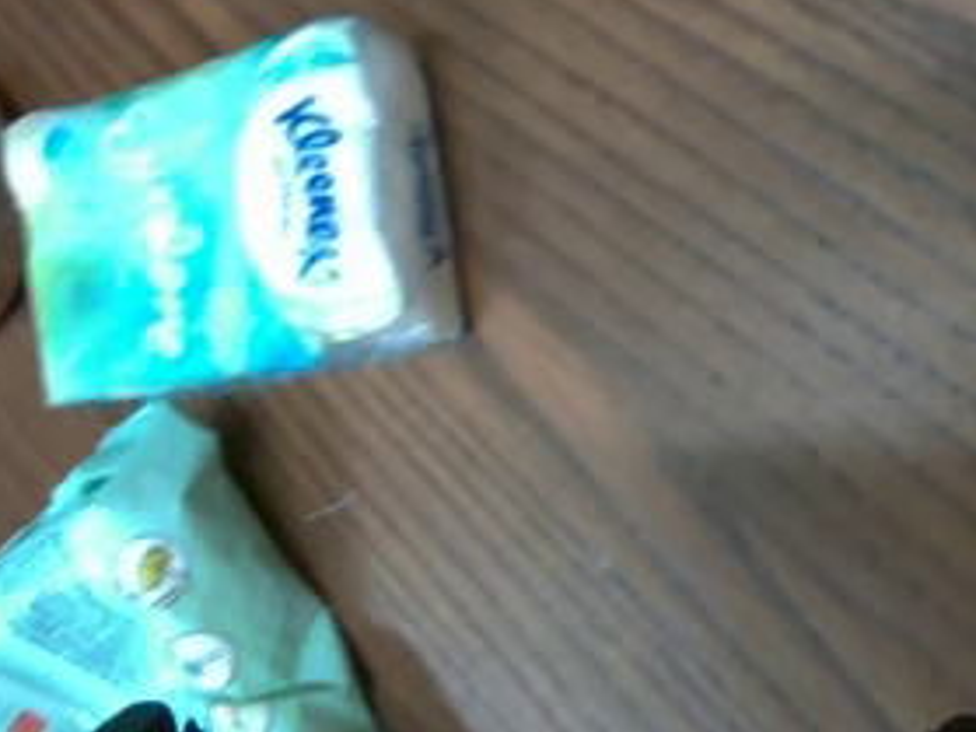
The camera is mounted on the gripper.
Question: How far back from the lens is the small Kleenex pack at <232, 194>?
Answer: I'd say 182 millimetres.

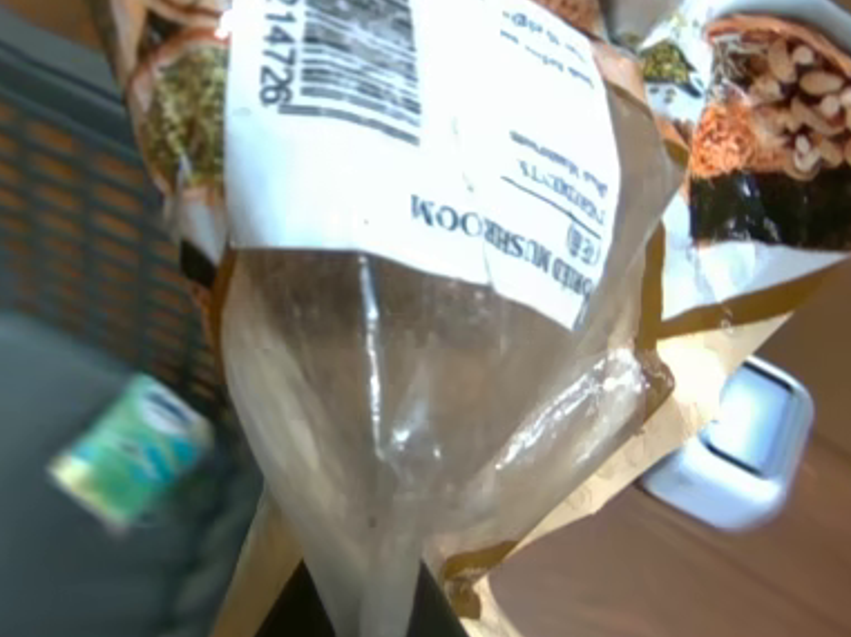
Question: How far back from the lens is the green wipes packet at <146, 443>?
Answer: I'd say 391 millimetres.

